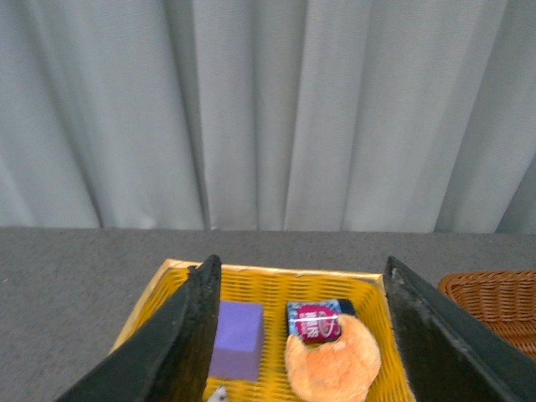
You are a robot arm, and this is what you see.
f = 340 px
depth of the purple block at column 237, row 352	32.0 centimetres.
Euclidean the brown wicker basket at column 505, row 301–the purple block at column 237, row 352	33.6 centimetres.
